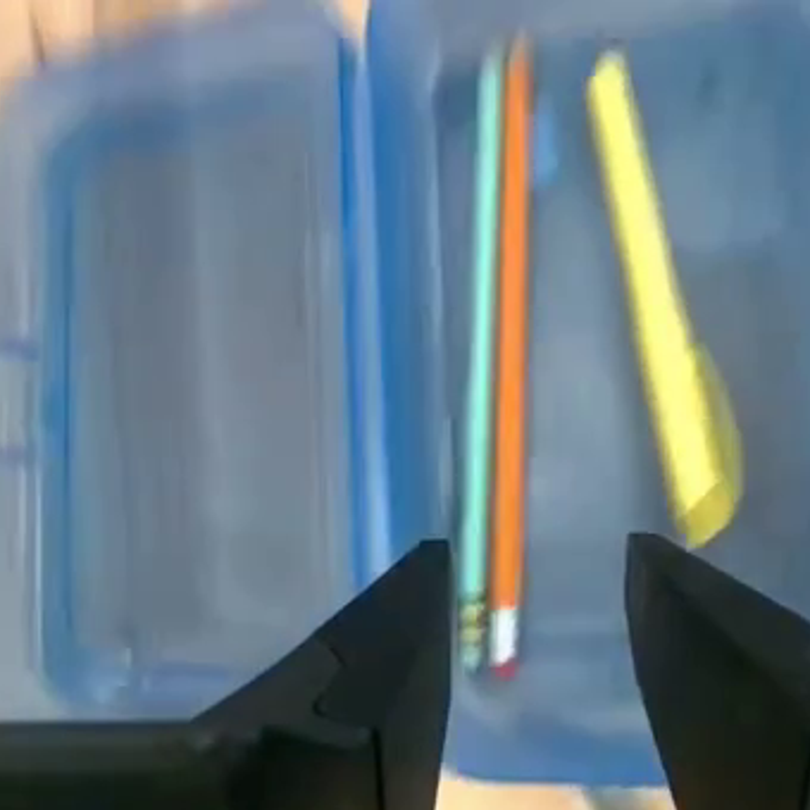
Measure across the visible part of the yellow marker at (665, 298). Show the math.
True size ≈ 14.0 cm
Opposite edges: (610, 52), (718, 531)
Size in pixels = sqrt((718 - 610)^2 + (531 - 52)^2) = 491 px
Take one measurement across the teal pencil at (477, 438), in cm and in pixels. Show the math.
True size ≈ 18.4 cm
Opposite edges: (468, 668), (494, 51)
Size in pixels = sqrt((494 - 468)^2 + (668 - 51)^2) = 618 px
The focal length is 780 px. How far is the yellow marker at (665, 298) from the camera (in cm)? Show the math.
Depth = focal length * true size / size in pixels = 780 * 14.0 / 491 = 22.2 cm
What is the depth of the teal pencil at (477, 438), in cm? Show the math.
Depth = focal length * true size / size in pixels = 780 * 18.4 / 618 = 23.2 cm
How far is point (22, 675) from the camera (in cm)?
24.6
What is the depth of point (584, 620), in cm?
21.9
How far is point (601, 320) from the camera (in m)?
0.227
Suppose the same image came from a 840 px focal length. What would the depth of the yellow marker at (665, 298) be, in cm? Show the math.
Depth = focal length * true size / size in pixels = 840 * 14.0 / 491 = 24.0 cm
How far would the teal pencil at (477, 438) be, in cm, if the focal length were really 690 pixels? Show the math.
Depth = focal length * true size / size in pixels = 690 * 18.4 / 618 = 20.5 cm
